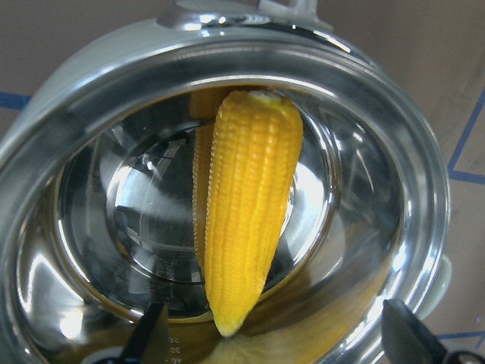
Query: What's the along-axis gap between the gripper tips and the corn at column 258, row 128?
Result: ~2.3cm
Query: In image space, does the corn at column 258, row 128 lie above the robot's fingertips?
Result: Yes
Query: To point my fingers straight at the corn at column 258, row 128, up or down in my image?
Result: Up
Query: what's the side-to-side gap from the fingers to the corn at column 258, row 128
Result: 0.5cm left
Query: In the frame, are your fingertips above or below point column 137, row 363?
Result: Above
